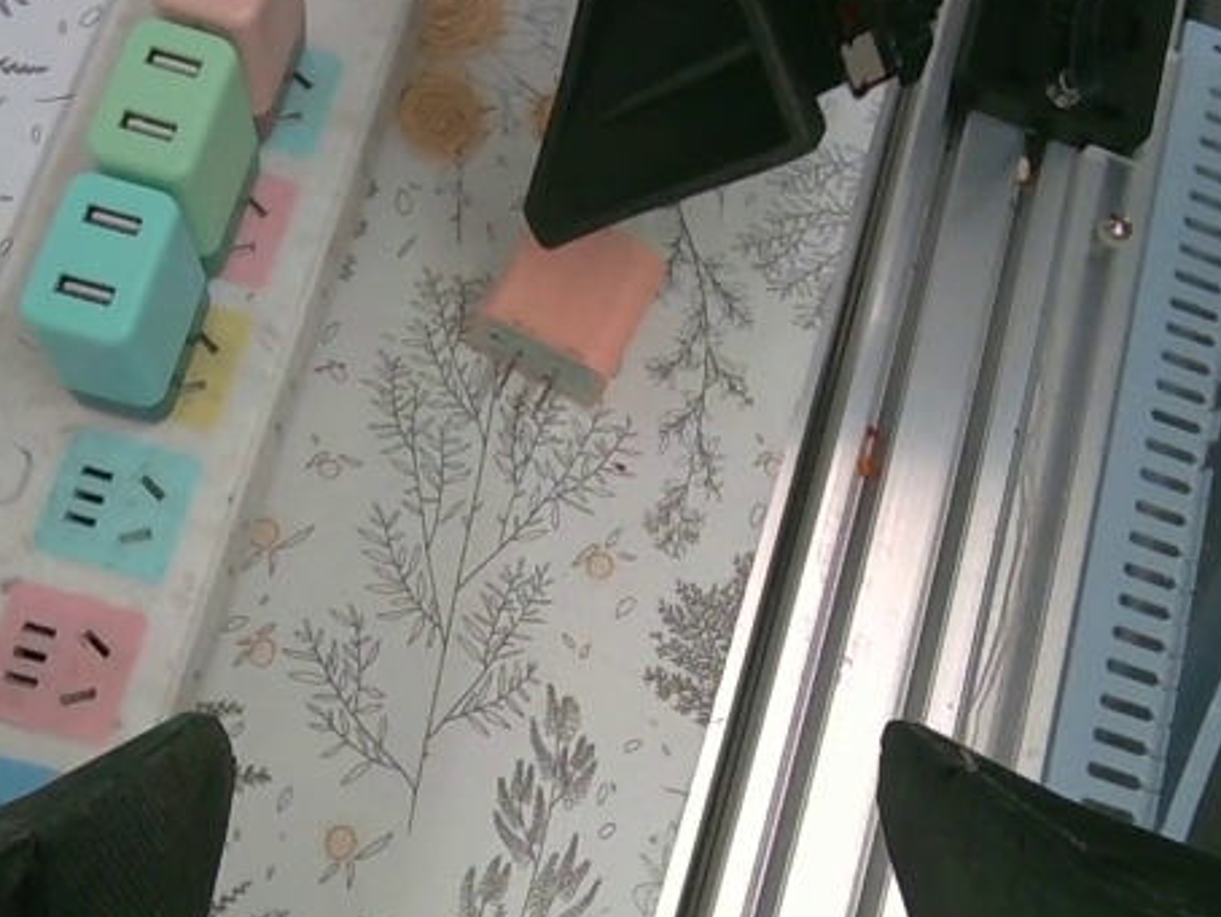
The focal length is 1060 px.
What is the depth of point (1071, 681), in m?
0.324
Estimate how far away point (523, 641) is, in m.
0.303
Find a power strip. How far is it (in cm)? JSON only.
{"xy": [47, 603], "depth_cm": 25.7}
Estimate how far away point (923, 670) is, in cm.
31.9
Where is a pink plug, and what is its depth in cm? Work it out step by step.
Location: (560, 315)
Endpoints: (510, 269), (634, 334)
Apparent size = sqrt((634 - 510)^2 + (334 - 269)^2) = 140 px
True size ≈ 3.9 cm
Depth = focal length * true size / apparent size = 1060 * 3.9 / 140 = 29.5 cm
